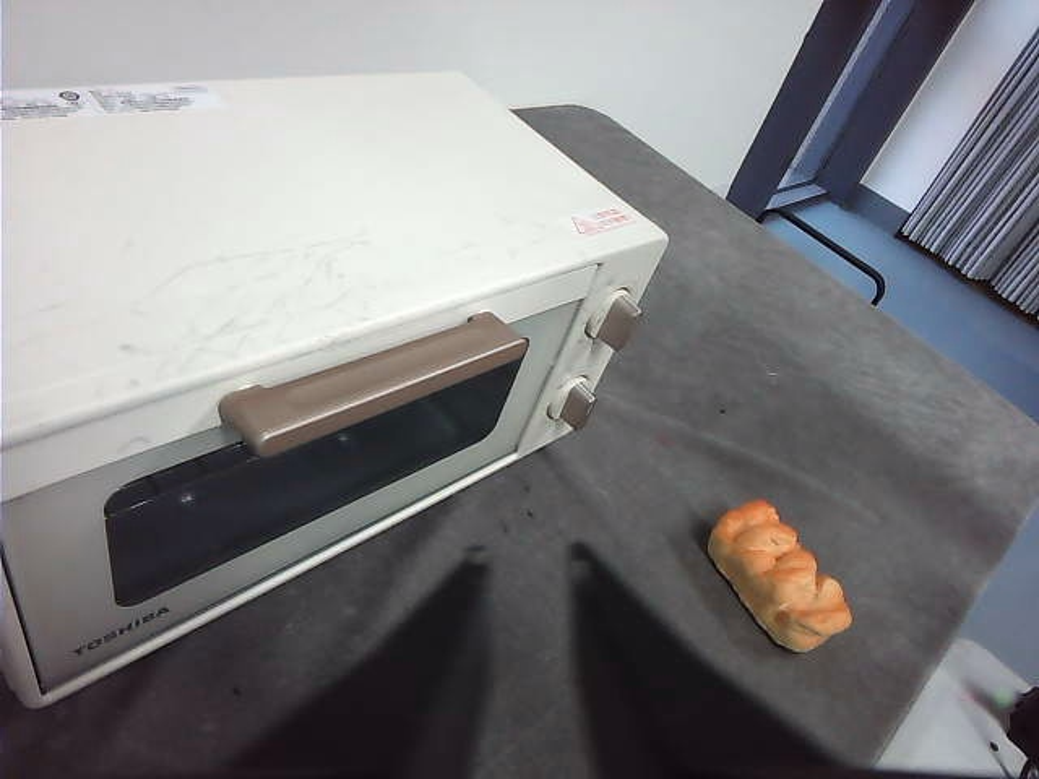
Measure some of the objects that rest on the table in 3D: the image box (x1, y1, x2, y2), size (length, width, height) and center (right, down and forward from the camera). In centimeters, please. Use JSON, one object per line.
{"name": "braided bread loaf", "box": [708, 500, 852, 652], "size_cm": [10.1, 4.7, 4.6], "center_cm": [17.5, 13.3, 51.4]}

